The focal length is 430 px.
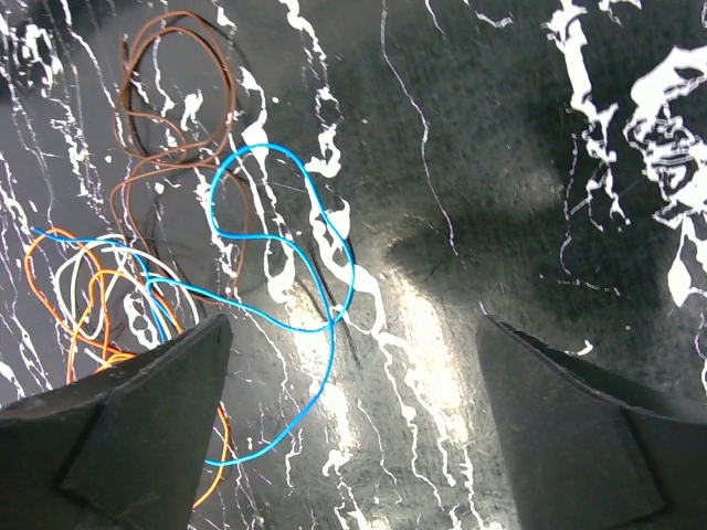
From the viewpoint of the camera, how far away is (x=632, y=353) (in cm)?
16.2

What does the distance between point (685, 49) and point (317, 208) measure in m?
0.151

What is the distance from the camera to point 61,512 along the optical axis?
0.067 meters

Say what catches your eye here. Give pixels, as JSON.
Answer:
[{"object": "brown cable", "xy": [155, 88]}, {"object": "blue cable", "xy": [331, 254]}]

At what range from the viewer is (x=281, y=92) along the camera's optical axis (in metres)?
0.208

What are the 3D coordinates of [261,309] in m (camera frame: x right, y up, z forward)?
(-0.054, -0.022, 0.241)

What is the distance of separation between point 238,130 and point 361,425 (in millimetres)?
167

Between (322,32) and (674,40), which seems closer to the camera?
(674,40)

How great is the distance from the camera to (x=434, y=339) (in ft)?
0.648

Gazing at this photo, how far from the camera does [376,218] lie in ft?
0.652

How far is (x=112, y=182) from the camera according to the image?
278 millimetres

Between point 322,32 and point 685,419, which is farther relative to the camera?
point 322,32

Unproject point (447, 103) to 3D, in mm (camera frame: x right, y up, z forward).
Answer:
(36, 67, 175)

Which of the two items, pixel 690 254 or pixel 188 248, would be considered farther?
pixel 188 248

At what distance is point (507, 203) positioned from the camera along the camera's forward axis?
6.76 inches

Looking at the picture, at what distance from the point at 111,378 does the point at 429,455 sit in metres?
0.164

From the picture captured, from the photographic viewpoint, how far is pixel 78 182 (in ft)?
0.966

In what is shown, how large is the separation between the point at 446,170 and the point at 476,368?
8.7 cm
